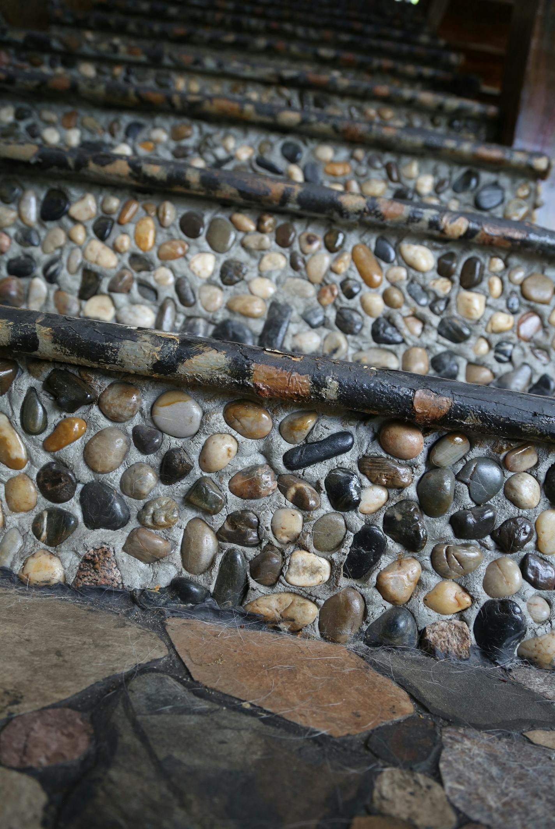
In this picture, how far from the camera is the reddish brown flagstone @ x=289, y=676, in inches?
15.8
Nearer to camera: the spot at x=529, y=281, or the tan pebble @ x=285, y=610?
tan pebble @ x=285, y=610
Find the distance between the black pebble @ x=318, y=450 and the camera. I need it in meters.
0.454
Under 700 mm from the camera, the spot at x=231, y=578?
yes
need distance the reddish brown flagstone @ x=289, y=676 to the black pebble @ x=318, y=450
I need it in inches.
5.4
